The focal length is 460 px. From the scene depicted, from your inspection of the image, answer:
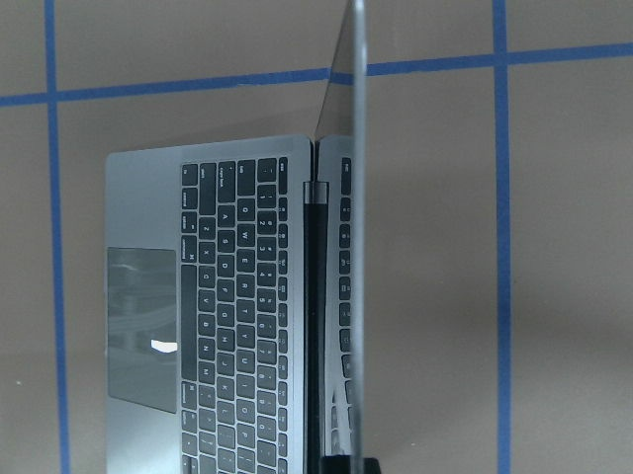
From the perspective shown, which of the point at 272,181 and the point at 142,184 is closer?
the point at 272,181

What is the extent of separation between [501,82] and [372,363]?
0.825ft

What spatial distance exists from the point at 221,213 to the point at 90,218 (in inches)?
6.19

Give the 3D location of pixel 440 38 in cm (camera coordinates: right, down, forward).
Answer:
(10.0, -16.3, 37.1)

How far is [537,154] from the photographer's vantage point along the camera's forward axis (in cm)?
36.1

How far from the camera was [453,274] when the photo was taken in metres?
0.374

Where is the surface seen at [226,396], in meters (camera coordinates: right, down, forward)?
(-0.068, 0.120, 0.348)

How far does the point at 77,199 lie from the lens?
42.9 centimetres

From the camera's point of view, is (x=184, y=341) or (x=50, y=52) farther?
(x=50, y=52)

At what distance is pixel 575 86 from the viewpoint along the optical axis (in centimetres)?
35.5

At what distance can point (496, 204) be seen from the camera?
0.367 meters

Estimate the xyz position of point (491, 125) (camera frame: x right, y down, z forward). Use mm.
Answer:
(139, -90, 366)

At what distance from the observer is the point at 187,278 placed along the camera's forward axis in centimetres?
36.9

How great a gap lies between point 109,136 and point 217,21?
0.143 meters

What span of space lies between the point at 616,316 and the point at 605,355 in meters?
0.031

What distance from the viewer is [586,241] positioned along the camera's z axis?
14.04 inches

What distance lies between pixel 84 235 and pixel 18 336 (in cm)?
12.3

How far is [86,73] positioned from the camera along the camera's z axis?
42.5 cm

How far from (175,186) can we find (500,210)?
26.4 centimetres

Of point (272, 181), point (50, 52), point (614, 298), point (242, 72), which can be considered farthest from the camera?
point (50, 52)

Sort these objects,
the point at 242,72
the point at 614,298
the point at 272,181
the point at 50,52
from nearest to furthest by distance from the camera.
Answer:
1. the point at 272,181
2. the point at 614,298
3. the point at 242,72
4. the point at 50,52

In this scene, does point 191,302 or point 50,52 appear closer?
point 191,302

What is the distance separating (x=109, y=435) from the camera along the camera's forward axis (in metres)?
0.413
